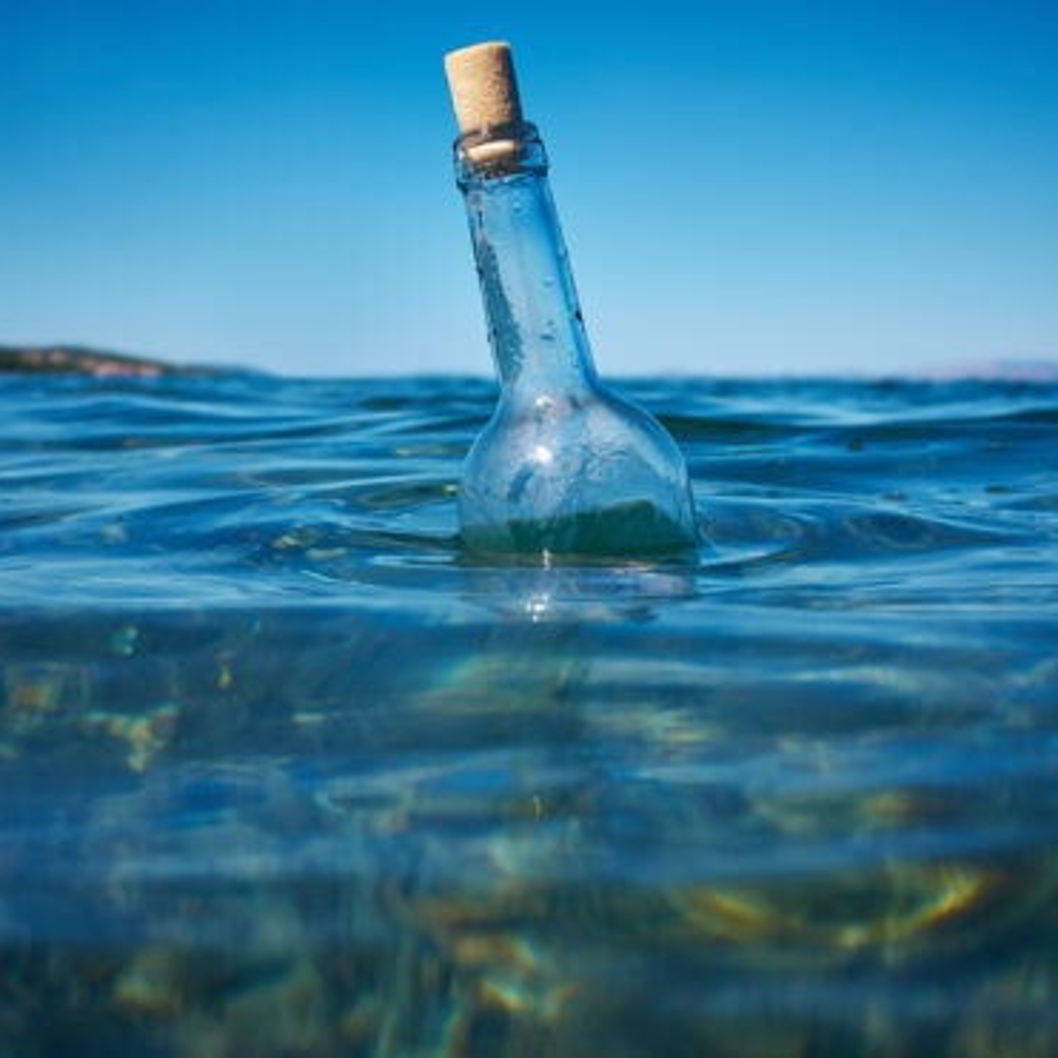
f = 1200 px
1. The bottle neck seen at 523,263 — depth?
From where the picture was taken, the bottle neck seen at 523,263 is about 37.4 cm away.
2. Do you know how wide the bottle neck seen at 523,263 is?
A gripper closing on the bottle neck seen at 523,263 needs an opening of about 2.8 cm.
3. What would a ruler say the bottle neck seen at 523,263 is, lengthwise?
The estimated length of the bottle neck seen at 523,263 is 8.5 cm.
